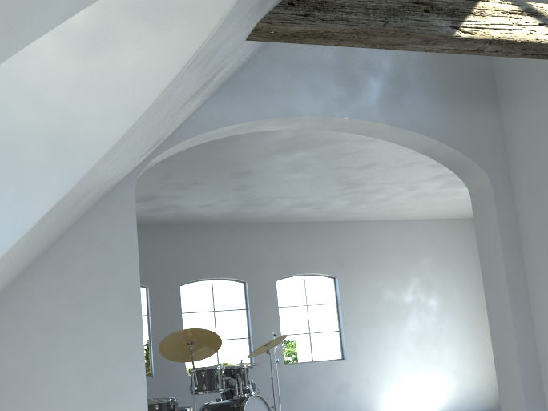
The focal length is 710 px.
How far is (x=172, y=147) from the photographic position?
442 centimetres

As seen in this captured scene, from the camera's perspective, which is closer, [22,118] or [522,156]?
[22,118]

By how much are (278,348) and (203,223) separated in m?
1.98

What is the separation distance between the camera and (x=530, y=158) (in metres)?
5.07

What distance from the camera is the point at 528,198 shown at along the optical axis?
509cm

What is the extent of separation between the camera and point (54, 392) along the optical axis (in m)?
3.82

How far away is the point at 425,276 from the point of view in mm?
10849

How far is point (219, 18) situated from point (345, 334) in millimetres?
8169

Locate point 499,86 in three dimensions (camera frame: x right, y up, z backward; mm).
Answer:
(1657, 870, -5374)

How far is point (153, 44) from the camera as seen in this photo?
2545 millimetres

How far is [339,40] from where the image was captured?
3.64 meters

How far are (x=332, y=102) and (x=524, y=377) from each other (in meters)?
2.29

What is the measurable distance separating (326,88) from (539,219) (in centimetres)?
172

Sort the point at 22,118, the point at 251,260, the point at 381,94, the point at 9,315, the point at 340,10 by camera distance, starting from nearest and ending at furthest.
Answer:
the point at 22,118, the point at 340,10, the point at 9,315, the point at 381,94, the point at 251,260

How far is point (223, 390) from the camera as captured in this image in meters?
7.08

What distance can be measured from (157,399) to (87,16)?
550cm

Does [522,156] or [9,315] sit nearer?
[9,315]

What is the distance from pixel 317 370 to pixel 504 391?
503cm

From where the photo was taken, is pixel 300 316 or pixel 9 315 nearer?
pixel 9 315

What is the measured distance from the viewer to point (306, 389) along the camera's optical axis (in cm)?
976

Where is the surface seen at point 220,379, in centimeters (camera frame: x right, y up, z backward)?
(-54, -175, -707)

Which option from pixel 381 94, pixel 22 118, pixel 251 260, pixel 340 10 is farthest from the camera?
pixel 251 260

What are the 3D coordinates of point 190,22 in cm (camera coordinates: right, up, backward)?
(-29, 63, -248)
